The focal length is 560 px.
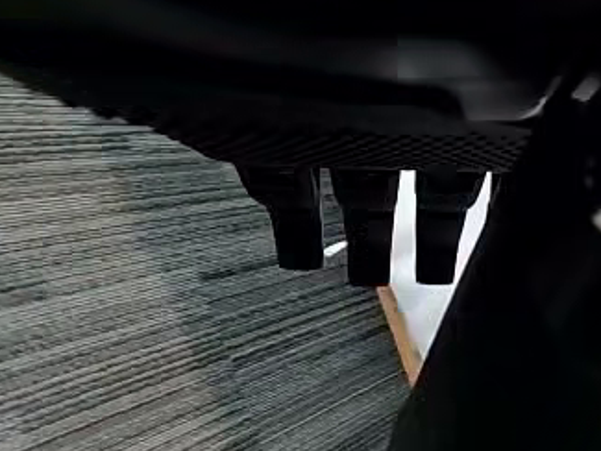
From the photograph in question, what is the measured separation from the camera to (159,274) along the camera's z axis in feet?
2.29

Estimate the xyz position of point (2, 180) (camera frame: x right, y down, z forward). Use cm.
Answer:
(-29.2, -4.2, 65.5)

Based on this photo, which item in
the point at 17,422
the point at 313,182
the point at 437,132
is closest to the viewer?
the point at 437,132

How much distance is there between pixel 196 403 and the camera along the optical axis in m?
0.67

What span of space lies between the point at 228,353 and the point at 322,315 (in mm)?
146

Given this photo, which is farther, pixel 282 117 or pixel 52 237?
pixel 52 237

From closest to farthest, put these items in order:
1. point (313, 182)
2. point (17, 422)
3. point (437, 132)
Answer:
point (437, 132)
point (313, 182)
point (17, 422)

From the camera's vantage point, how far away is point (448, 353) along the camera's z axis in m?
0.07

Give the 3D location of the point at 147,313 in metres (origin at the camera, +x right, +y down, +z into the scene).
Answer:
(-0.167, 0.101, 0.679)

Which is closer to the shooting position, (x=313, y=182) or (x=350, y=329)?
(x=313, y=182)

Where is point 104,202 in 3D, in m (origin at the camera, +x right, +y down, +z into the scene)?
(-0.211, -0.023, 0.693)

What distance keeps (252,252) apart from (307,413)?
22.4cm

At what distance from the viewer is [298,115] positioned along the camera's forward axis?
0.07 meters

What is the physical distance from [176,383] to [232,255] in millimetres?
169

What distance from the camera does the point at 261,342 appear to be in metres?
0.73

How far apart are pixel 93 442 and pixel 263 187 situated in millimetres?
578

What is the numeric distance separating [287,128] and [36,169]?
0.66 m

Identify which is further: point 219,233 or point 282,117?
point 219,233

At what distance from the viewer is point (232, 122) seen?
75 millimetres

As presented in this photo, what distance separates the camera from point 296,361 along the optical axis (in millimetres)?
749

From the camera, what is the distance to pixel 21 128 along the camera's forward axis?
0.68 metres

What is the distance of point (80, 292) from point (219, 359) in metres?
0.16

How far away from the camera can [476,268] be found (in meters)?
0.06
